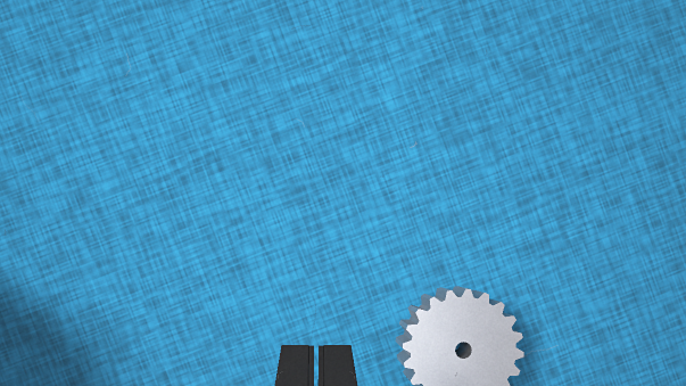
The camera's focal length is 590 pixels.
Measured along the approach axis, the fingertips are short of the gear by 2.1 inches.
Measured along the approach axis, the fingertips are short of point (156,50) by 5.3 inches.
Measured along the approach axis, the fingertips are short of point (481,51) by 5.5 inches.
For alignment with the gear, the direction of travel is right.
